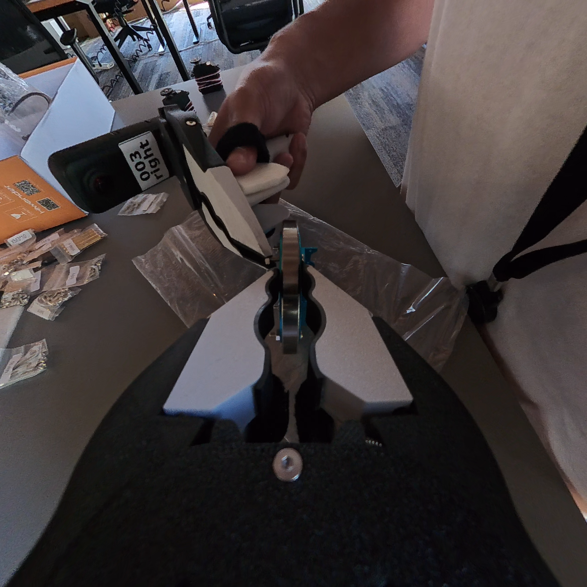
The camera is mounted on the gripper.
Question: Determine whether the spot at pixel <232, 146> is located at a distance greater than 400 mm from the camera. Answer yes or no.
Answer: no

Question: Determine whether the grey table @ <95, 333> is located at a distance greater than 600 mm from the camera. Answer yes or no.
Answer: no

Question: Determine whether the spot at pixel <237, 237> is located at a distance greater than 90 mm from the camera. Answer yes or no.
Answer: yes

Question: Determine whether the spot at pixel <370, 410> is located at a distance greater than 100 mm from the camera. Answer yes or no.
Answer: no

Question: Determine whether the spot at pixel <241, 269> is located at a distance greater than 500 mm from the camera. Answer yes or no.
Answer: no

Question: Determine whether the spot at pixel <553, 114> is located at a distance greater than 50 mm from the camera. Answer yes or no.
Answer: yes

